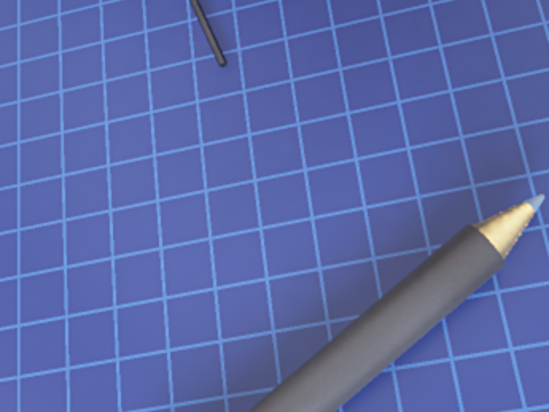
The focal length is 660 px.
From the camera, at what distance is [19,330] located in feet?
0.703

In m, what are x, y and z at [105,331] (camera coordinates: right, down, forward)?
(-0.052, 0.039, 0.207)

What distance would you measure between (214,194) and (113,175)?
3.6 cm

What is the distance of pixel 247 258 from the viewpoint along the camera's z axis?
20.4 centimetres

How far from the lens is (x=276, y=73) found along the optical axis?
0.225 m

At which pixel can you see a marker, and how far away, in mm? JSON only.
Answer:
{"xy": [346, 365], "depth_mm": 170}

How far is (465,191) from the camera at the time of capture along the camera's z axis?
0.195 metres

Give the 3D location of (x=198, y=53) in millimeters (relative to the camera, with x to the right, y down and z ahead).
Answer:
(-26, -52, 235)

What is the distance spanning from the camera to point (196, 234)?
0.692 ft

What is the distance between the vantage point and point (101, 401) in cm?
19.9

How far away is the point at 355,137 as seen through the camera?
209 millimetres

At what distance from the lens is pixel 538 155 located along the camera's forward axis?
7.60 inches
